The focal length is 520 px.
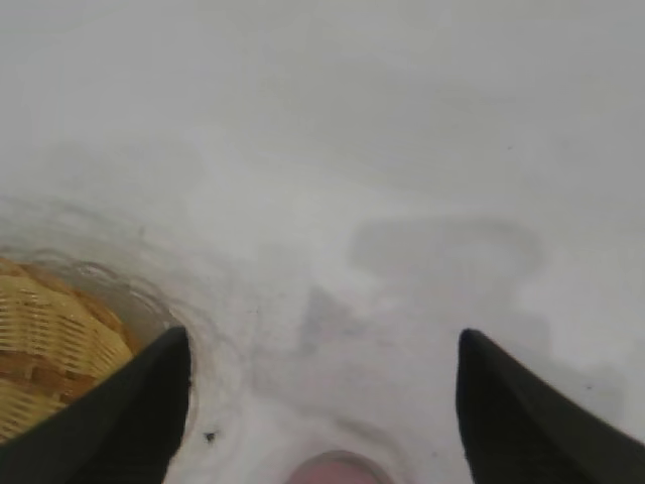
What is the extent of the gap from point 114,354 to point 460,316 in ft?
0.58

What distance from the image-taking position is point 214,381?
280 mm

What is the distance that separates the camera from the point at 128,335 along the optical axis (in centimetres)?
27.9

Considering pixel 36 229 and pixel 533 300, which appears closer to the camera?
pixel 533 300

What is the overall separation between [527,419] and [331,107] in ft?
0.74

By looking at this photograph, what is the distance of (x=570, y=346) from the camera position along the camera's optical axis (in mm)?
242

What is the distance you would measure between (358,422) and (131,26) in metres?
0.27

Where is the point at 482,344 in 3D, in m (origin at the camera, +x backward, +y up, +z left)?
(-0.111, -0.024, -0.033)

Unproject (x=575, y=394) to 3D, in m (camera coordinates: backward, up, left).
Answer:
(-0.239, -0.075, -0.115)

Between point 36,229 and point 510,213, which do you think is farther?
point 36,229

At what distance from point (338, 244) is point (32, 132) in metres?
0.21

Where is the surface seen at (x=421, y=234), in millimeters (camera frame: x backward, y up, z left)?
(-266, -2, -49)

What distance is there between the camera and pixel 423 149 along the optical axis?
0.891 feet

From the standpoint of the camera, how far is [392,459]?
253mm

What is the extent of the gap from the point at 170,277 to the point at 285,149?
9.8 cm

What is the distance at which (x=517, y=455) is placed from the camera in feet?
0.30

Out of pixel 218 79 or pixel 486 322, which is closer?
pixel 486 322

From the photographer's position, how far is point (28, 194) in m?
0.32

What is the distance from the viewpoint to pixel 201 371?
0.28 m

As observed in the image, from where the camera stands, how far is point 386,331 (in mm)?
263

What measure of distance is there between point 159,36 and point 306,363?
0.707 feet
